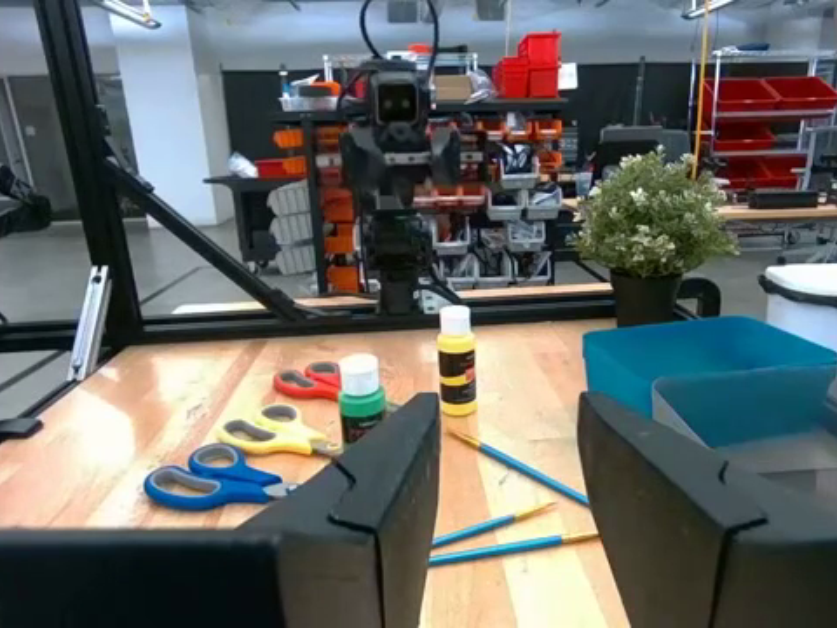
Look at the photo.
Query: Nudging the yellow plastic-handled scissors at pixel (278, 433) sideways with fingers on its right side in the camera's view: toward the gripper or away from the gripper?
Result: away from the gripper
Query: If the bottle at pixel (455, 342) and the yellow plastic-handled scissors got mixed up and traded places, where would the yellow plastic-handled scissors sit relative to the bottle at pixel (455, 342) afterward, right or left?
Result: right
